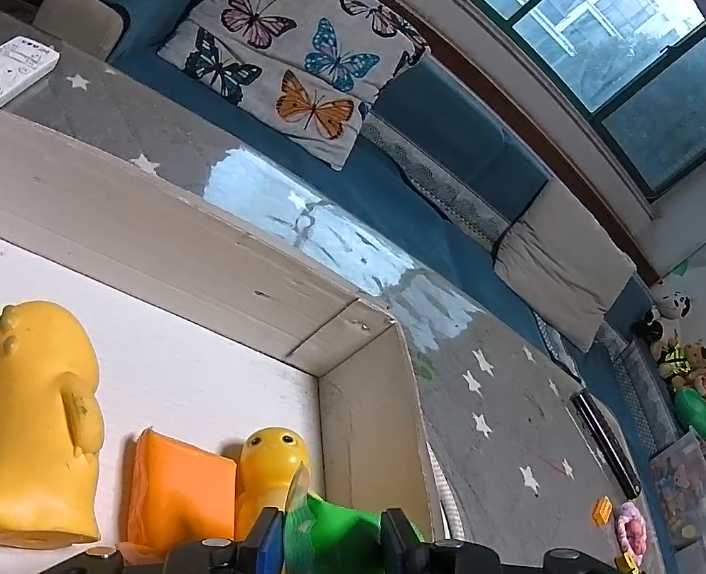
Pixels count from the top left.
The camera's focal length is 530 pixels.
(1) For this image, determine the depth of the spot at x=685, y=215. [centimeters] Answer in a sentence.
Solution: The spot at x=685, y=215 sits 251.8 cm from the camera.
(2) depth from camera for the spot at x=138, y=552
[centimeters] Answer in a sentence.
Solution: The spot at x=138, y=552 sits 16.1 cm from the camera.
(3) Can you tell how far the spot at x=565, y=90 is from the camera? [centimeters] Answer in a sentence.
Solution: The picture puts the spot at x=565, y=90 at a depth of 241.5 cm.
(4) what is distance of the spot at x=349, y=221 to the camera
[centimeters] Answer in a sentence.
Solution: The picture puts the spot at x=349, y=221 at a depth of 50.3 cm.
